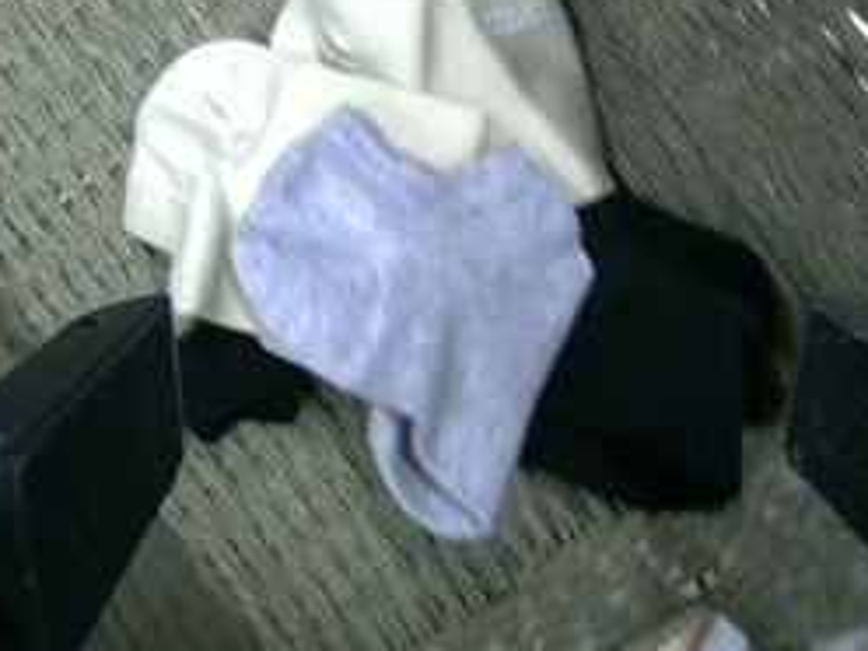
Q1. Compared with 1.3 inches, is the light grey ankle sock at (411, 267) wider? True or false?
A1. true

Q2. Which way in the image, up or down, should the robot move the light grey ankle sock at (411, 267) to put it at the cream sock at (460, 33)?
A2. up

